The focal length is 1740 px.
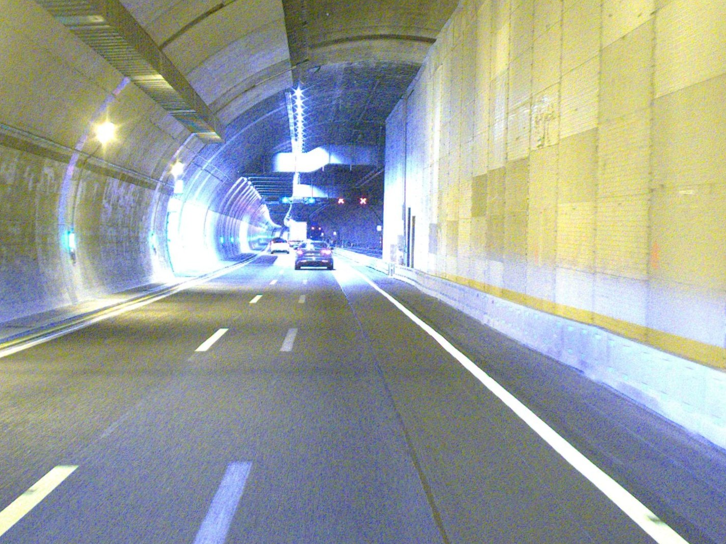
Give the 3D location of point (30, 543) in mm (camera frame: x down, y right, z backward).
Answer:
(1354, -1667, -8742)

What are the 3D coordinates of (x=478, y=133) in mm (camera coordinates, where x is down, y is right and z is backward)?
(-3752, 3132, -47412)

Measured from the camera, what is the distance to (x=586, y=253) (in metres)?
26.2

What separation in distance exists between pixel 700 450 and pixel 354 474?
2.87 meters

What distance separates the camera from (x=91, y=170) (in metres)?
38.6

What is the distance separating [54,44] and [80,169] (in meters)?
9.61

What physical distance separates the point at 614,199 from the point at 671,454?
37.6 feet

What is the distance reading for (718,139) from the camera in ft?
56.3

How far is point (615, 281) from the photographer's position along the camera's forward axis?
2333 centimetres

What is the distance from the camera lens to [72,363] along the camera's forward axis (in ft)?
69.6

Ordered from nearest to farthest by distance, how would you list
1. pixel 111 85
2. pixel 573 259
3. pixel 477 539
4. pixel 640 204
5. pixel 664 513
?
pixel 477 539 → pixel 664 513 → pixel 640 204 → pixel 573 259 → pixel 111 85

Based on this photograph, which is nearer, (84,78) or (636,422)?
(636,422)

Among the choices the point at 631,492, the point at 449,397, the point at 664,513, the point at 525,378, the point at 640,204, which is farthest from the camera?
the point at 640,204

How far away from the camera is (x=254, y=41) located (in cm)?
4493

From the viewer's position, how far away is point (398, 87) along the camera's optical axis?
7606 cm

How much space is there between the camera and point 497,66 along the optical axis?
139ft

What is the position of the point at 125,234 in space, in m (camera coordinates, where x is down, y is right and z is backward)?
(-0.99, -6.33, -46.49)

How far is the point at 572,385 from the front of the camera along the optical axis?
1857 centimetres

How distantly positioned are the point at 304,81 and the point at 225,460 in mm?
50569

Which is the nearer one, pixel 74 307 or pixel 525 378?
pixel 525 378

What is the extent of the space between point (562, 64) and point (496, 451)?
697 inches

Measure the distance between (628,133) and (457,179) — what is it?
32188 mm

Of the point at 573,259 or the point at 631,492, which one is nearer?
the point at 631,492
